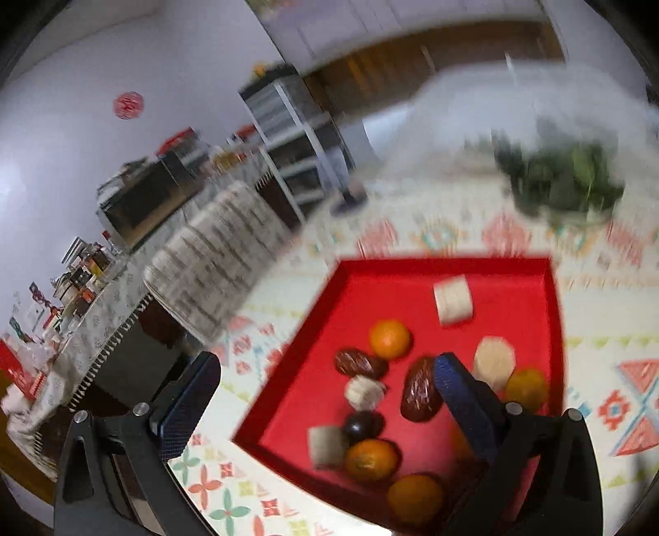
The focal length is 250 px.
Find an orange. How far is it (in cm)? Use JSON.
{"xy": [390, 339], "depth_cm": 19.5}
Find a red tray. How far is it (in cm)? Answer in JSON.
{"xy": [513, 292], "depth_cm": 19.0}
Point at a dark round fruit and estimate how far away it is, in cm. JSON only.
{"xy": [362, 425], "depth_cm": 15.2}
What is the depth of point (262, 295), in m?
0.38
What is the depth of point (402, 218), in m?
0.37
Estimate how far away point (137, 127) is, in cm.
110.3
